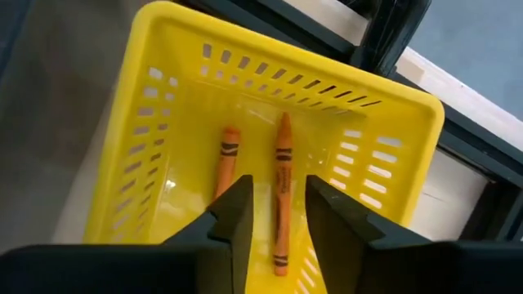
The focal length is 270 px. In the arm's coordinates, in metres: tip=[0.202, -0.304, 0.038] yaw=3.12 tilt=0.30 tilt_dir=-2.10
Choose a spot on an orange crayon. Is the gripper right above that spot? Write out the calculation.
Orange crayon: pixel (283, 140)
Going straight down, the gripper lands at: (268, 170)
Gap right in the image ≈ 0.008 m
Gap up in the image ≈ 0.017 m
Image right, in the arm's axes = (cos(yaw), sin(yaw)) = (cos(3.12), sin(3.12)) = (-1.000, 0.022)
Image up, in the arm's axes = (-sin(yaw), cos(yaw)) = (-0.022, -1.000)
Move = gap right × image right + gap up × image up = 0.008 × (-1.000, 0.022) + 0.017 × (-0.022, -1.000) = (-0.008, -0.017) m
Target = tip + move = (0.202, -0.304) + (-0.008, -0.017) = (0.194, -0.321) m
Length of the move = √((-0.008)² + (-0.017)²) = 0.019 m
Lined up (within 0.02 m)? 0.019 < 0.02, so yes
